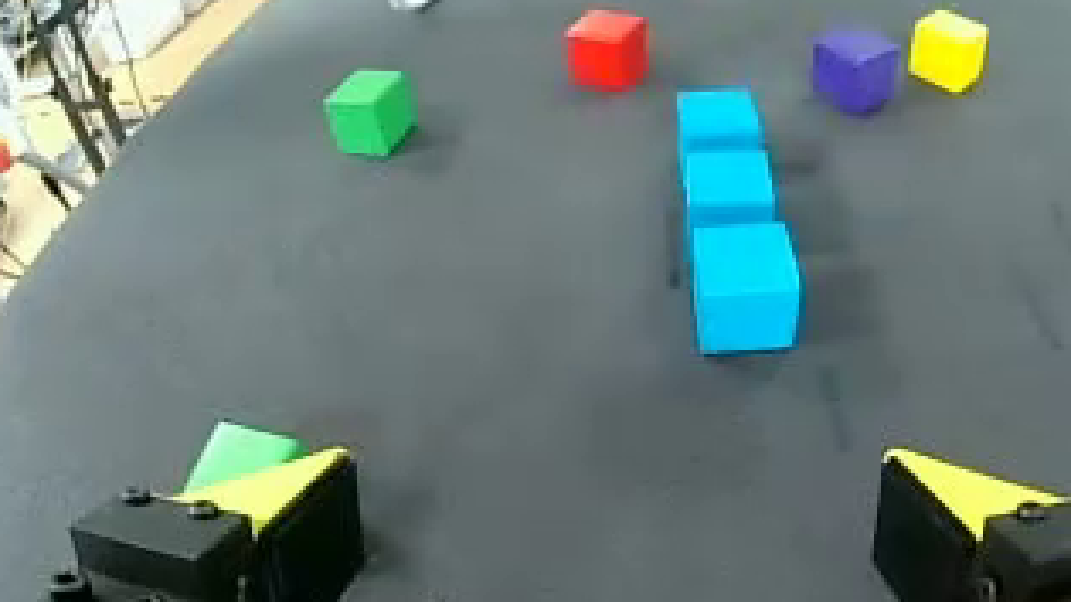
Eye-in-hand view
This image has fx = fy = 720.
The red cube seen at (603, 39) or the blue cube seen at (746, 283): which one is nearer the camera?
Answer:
the blue cube
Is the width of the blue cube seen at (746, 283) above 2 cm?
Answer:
yes
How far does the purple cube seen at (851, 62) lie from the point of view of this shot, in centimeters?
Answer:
31.8 cm
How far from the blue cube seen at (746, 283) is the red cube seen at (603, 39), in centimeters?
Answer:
17.7 cm
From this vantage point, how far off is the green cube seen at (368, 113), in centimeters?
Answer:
31.3 cm
